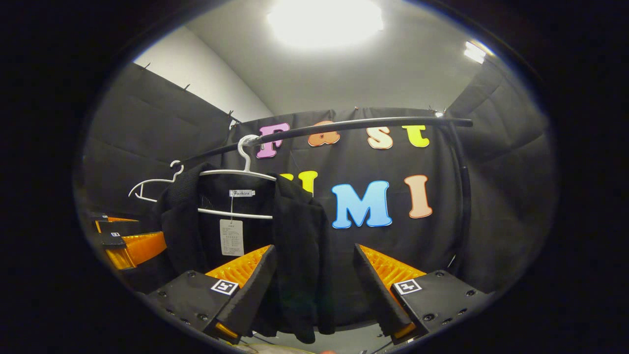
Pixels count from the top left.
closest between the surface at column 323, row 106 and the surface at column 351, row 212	the surface at column 351, row 212
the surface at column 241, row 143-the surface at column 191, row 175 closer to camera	the surface at column 191, row 175
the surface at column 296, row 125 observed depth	118.9 cm
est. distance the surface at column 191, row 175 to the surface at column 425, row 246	110.4 cm
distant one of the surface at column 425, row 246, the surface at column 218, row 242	the surface at column 425, row 246
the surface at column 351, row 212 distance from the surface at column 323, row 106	235.2 cm
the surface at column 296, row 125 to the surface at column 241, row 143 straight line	97.5 cm
